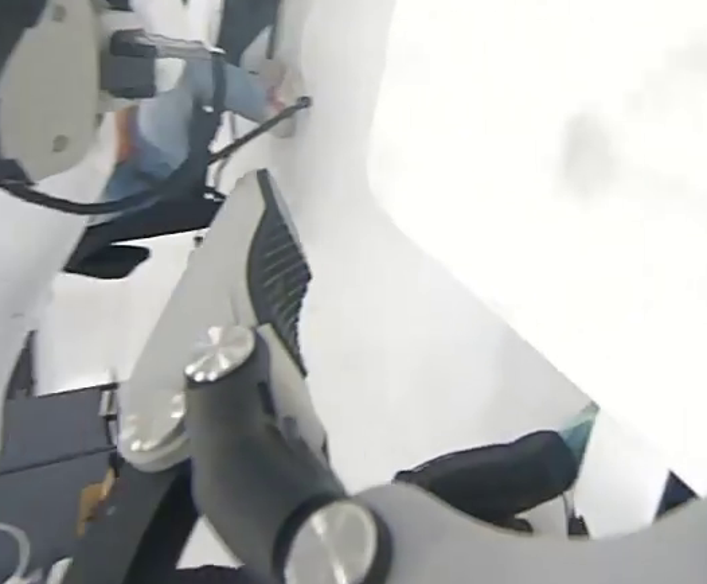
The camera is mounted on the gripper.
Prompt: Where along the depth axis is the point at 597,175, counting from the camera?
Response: Somewhere near 32.1 cm.

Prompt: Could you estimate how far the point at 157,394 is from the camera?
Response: It's 10.1 cm away.

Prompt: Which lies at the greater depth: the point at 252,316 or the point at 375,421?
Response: That's the point at 375,421.

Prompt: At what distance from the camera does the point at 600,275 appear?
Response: It's roughly 32.7 cm from the lens.

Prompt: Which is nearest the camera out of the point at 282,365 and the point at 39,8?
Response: The point at 282,365 is closer to the camera.

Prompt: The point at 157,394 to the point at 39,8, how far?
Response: My estimate is 20.7 cm.

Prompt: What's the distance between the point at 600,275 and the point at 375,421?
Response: About 196.5 cm, straight-line.

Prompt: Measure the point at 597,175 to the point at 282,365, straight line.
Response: Roughly 27.6 cm.

